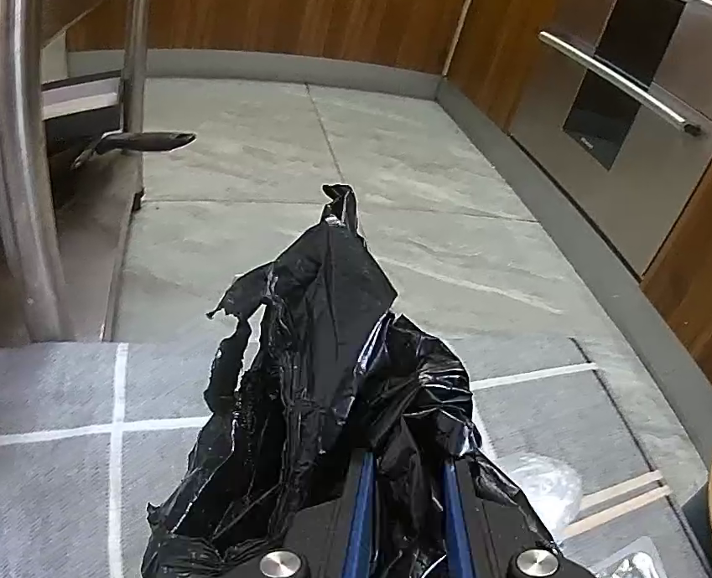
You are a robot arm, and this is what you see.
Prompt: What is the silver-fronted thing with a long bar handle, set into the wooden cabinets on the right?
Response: It looks like a built-in kitchen appliance, probably an oven.

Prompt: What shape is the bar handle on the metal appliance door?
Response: It is a long, straight, slender bar.

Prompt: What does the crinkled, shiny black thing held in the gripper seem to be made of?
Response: Thin black plastic

Prompt: How far away does pixel <116, 192> sit from the point where this was shot? Round it.
Response: 0.70 metres

